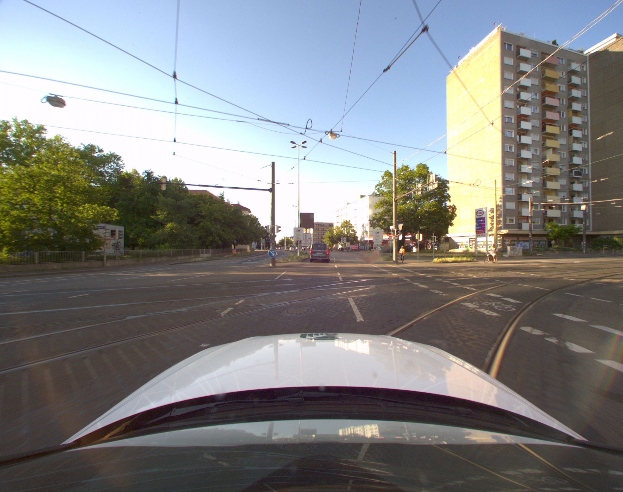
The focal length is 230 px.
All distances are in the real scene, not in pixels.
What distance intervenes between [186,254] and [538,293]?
35023mm

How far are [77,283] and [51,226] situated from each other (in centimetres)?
1085

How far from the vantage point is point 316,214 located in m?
36.9

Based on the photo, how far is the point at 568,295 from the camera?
726 centimetres

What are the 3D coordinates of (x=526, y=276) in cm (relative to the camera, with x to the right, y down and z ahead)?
(1074, 161, 1187)

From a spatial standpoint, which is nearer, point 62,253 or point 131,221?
point 62,253

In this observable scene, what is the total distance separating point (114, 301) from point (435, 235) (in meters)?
38.0

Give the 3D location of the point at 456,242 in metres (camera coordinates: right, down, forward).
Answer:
(32.51, -0.52, 54.09)

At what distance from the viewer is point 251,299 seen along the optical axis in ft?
22.9

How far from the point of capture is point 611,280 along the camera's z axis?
10435 mm

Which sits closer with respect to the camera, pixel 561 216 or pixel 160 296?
pixel 160 296

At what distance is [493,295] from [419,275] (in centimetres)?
543

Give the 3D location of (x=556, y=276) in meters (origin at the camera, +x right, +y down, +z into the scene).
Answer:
(12.47, 1.62, 12.11)

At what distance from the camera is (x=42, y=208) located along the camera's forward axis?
55.8 ft

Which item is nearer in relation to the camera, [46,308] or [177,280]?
[46,308]

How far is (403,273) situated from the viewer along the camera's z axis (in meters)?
14.0

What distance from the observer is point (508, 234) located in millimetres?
43621

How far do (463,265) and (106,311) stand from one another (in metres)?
22.7

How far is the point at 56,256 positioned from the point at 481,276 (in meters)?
29.5

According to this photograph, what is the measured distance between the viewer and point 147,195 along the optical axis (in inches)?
1579

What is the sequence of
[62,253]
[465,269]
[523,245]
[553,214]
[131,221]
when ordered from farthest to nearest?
[553,214] → [131,221] → [523,245] → [62,253] → [465,269]

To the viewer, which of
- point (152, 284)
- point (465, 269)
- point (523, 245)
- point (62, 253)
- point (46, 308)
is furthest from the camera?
point (523, 245)

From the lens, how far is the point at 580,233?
47.0 m
